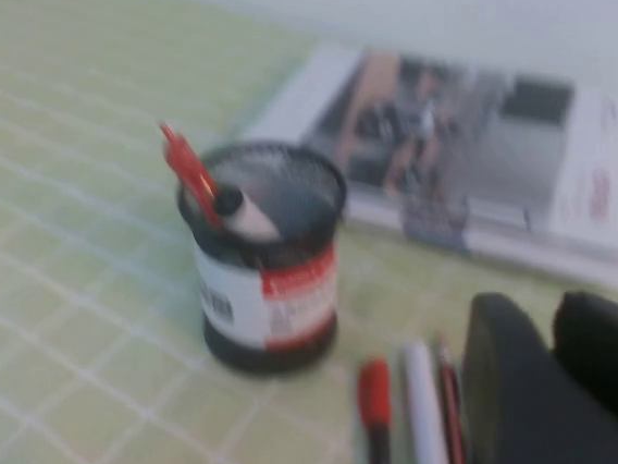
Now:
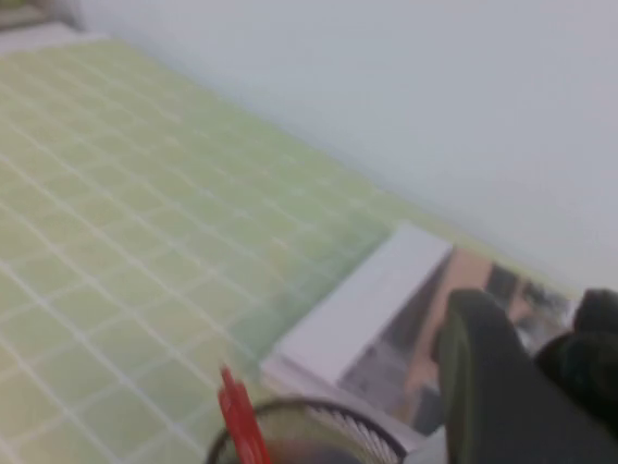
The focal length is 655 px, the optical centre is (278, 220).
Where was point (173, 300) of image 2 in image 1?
[138, 150]
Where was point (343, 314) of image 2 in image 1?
[279, 122]
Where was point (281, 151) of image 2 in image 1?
[209, 22]
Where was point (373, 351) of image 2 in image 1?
[307, 140]
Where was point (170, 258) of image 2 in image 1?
[128, 122]
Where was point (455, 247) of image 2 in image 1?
[369, 54]
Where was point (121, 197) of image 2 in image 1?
[75, 88]
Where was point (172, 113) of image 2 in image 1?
[104, 15]
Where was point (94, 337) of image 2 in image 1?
[79, 188]
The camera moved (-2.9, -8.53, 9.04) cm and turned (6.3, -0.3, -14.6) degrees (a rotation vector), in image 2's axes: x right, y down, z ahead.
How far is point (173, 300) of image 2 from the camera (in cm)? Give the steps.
Same point in image 1: (138, 150)
Lens distortion: small
With the camera's turn undone = (138, 150) rotated by (-6.3, 0.3, 14.6) degrees = (156, 189)
Disparity in y = 189 - 300 = -111 px
Pixels from centre = 189 - 220 = -31 px
Depth = (focal length * move down - pixels from centre * move ahead) / disparity = (655 * (-8.53) - (-31) * 9.04) / (-111) = (-5587.15 - (-280.24)) / (-111) = -5306.91 / (-111) = 47.8 cm
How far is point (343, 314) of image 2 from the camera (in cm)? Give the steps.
Same point in image 1: (279, 122)
Lens distortion: small
With the camera's turn undone = (279, 122) rotated by (-6.3, 0.3, 14.6) degrees = (298, 198)
Disparity in y = 198 - 314 = -116 px
Pixels from centre = 198 - 220 = -22 px
Depth = (focal length * move down - pixels from centre * move ahead) / disparity = (655 * (-8.53) - (-22) * 9.04) / (-116) = (-5587.15 - (-198.88)) / (-116) = -5388.27 / (-116) = 46.5 cm
